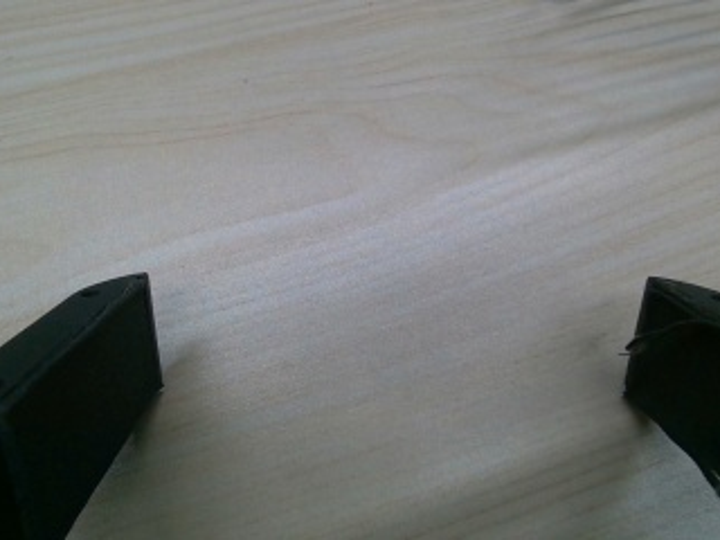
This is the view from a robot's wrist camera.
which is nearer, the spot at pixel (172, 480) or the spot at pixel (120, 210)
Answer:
spot at pixel (172, 480)
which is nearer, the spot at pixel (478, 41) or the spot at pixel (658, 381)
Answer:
spot at pixel (658, 381)
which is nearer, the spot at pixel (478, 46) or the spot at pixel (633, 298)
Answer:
spot at pixel (633, 298)
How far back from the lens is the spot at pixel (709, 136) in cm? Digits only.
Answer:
13.0
